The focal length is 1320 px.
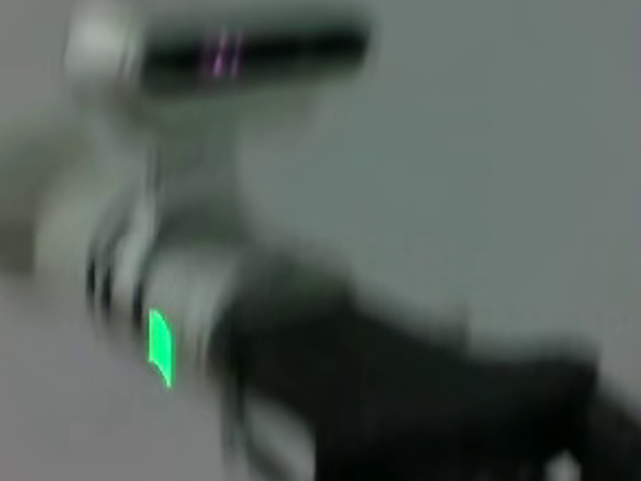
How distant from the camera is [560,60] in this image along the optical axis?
0.801m

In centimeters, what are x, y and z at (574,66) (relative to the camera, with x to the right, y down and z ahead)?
(15.5, -10.6, 80.4)

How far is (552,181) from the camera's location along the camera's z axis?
0.810 m

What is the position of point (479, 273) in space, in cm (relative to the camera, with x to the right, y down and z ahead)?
(9.7, 2.0, 80.7)

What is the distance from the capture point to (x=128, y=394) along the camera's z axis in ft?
2.519

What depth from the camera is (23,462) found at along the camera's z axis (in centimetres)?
76.0

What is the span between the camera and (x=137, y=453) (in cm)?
77.4

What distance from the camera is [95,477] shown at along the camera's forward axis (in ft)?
2.528

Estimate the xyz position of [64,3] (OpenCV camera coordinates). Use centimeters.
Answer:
(-13.9, -12.9, 72.8)

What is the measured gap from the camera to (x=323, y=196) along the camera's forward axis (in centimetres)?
77.7

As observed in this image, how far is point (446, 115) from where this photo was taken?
31.04 inches

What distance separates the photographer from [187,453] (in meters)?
0.781
